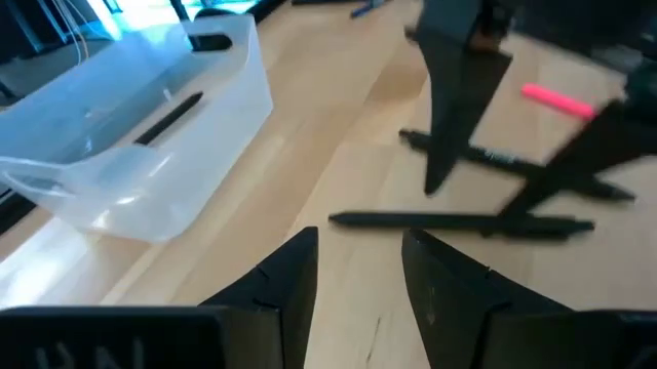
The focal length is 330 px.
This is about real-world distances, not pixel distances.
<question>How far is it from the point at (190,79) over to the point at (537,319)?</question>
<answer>about 40.1 cm</answer>
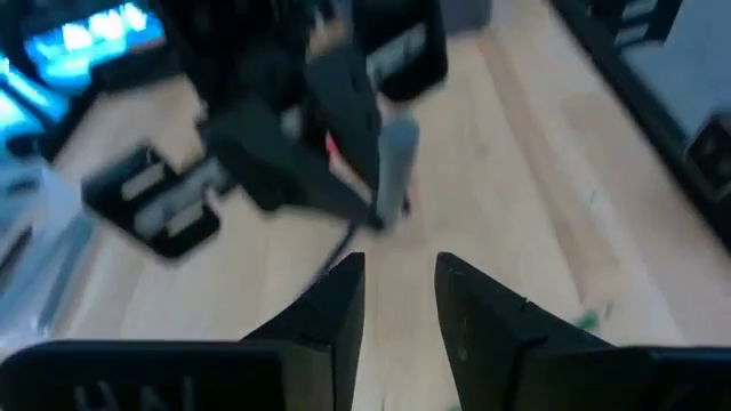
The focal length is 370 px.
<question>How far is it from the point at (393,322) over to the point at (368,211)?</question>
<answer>about 15.5 cm</answer>
